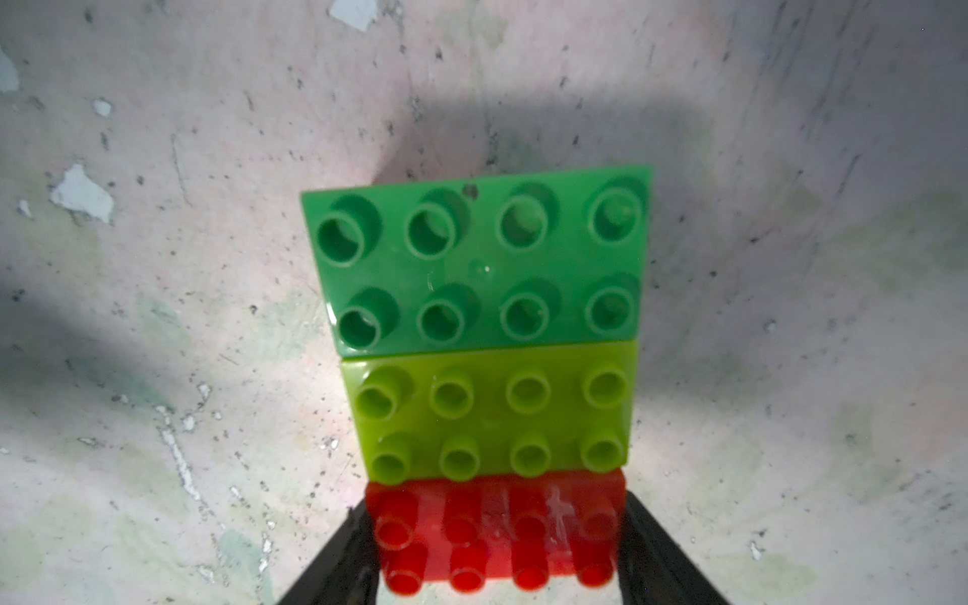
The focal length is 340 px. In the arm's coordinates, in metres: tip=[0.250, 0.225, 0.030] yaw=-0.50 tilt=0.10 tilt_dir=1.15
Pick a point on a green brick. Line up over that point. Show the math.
Green brick: pixel (415, 274)
Where the gripper would land: (490, 505)
Gap right in the image ≈ -0.014 m
Gap up in the image ≈ 0.064 m
Image right, in the arm's axes = (cos(yaw), sin(yaw)) = (cos(-0.50), sin(-0.50)) = (0.878, -0.479)
Image up, in the arm's axes = (-sin(yaw), cos(yaw)) = (0.479, 0.878)
Move = gap right * image right + gap up * image up = -0.014 * (0.878, -0.479) + 0.064 * (0.479, 0.878) = (0.018, 0.063) m
Goal = tip + move = (0.250, 0.225) + (0.018, 0.063) = (0.268, 0.288) m
Distance to move = sqrt(0.018^2 + 0.063^2) = 0.066 m
Lined up to begin with (within 0.02 m)? 0.066 >= 0.02, so no
